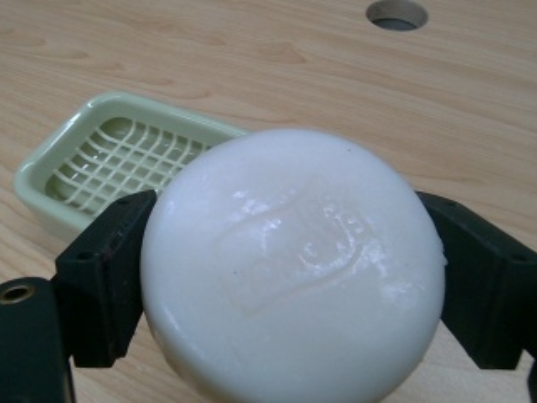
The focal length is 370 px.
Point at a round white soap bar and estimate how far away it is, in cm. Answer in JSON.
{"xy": [292, 261], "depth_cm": 6.8}
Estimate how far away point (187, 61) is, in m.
0.282
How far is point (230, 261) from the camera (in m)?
0.069
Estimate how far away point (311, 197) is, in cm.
7.4
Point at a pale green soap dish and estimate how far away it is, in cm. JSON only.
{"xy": [114, 155], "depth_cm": 20.9}
